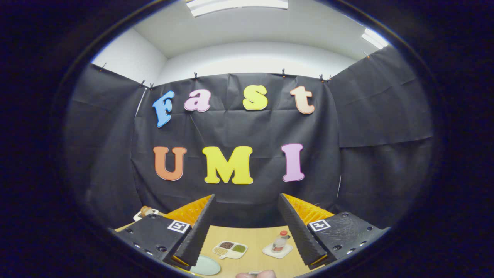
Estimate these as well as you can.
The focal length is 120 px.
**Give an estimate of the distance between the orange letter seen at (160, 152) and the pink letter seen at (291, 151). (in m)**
1.014

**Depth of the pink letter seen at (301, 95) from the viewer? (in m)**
0.881

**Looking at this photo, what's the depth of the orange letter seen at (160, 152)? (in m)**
0.805

